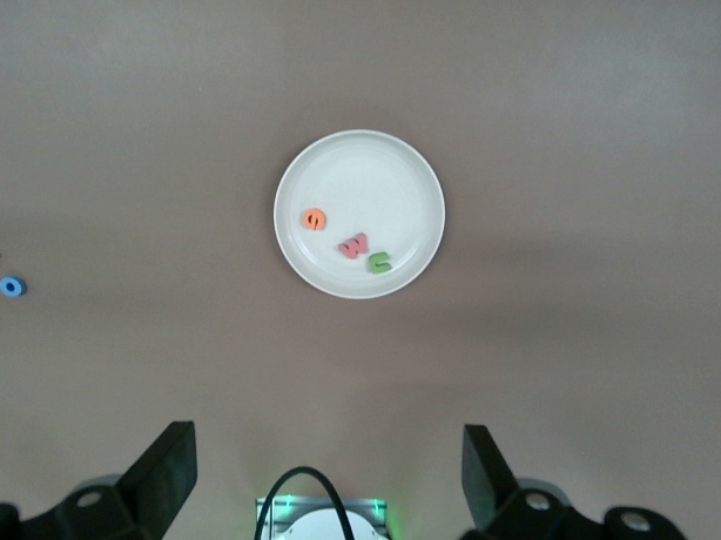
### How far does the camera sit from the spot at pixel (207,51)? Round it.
The spot at pixel (207,51) sits about 49 centimetres away.

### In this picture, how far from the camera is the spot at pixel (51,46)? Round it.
Approximately 48 centimetres.

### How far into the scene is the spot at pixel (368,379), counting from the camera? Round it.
It's 62 centimetres away.

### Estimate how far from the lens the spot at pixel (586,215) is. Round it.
The spot at pixel (586,215) sits about 56 centimetres away.

